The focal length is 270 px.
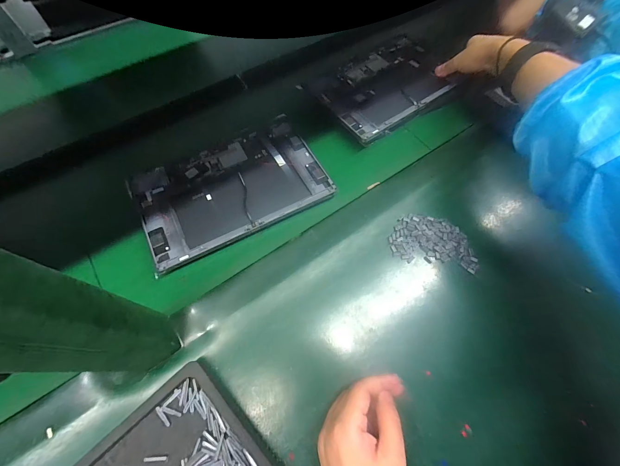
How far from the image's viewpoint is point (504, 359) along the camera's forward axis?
12.53 inches

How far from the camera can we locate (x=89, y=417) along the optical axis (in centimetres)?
27.2

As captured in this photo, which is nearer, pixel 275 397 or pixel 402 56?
pixel 275 397

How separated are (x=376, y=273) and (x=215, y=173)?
0.27 m

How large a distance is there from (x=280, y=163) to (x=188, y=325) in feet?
0.83

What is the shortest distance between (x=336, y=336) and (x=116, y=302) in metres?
0.22

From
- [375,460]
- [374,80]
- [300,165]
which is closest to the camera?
[375,460]

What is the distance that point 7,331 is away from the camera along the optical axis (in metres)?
0.13

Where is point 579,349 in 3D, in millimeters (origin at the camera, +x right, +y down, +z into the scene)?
(304, 131, 308)

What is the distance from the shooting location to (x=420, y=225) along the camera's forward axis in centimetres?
37.4

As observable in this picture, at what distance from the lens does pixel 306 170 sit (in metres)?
0.41

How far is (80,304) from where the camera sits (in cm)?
17.2

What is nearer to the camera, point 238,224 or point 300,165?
point 238,224

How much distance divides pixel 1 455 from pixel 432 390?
1.391 feet

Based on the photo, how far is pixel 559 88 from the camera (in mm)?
274

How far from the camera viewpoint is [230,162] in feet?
1.34

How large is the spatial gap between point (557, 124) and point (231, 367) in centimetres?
41.4

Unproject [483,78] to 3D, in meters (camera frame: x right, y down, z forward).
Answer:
(0.284, -0.252, 0.447)

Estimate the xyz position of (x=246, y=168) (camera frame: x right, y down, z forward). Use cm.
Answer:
(-9.4, -9.6, 40.5)

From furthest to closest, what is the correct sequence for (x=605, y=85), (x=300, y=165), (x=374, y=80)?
1. (x=374, y=80)
2. (x=300, y=165)
3. (x=605, y=85)

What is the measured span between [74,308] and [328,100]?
0.43 meters

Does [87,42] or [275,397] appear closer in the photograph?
[275,397]

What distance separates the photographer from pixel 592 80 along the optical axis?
25.7 centimetres
